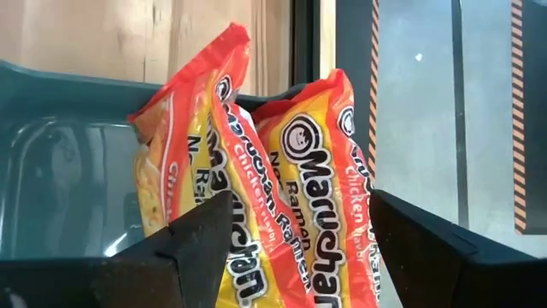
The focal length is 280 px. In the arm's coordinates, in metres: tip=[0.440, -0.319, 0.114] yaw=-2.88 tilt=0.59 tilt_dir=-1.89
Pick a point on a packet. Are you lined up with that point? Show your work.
Packet: at (304, 124)
Spot straight below the gripper: (285, 199)
Offset right in the image: about 0.007 m
Offset up in the image: about 0.034 m
Image right, in the arm's axes = (cos(yaw), sin(yaw)) = (cos(-2.88), sin(-2.88)) = (-0.966, -0.259)
Image up, in the arm's axes = (-sin(yaw), cos(yaw)) = (0.259, -0.966)
Move = offset right * image right + offset up * image up = 0.007 * (-0.966, -0.259) + 0.034 * (0.259, -0.966) = (0.002, -0.035) m
Target = tip + move = (0.440, -0.319) + (0.002, -0.035) = (0.442, -0.354) m
Distance to move = sqrt(0.002^2 + (-0.035)^2) = 0.035 m
Lined up (within 0.02 m)? 0.035 >= 0.02, so no
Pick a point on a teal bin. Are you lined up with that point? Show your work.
Teal bin: at (71, 215)
Spot straight below the gripper: (285, 199)
Offset right in the image: about -0.111 m
Offset up in the image: about -0.014 m
Image right, in the arm's axes = (cos(yaw), sin(yaw)) = (cos(-2.88), sin(-2.88)) = (-0.966, -0.259)
Image up, in the arm's axes = (-sin(yaw), cos(yaw)) = (0.259, -0.966)
Move = offset right * image right + offset up * image up = -0.111 * (-0.966, -0.259) + (-0.014) * (0.259, -0.966) = (0.104, 0.042) m
Target = tip + move = (0.440, -0.319) + (0.104, 0.042) = (0.544, -0.277) m
Distance to move = sqrt(0.104^2 + 0.042^2) = 0.112 m
Lined up (within 0.02 m)? 0.112 >= 0.02, so no
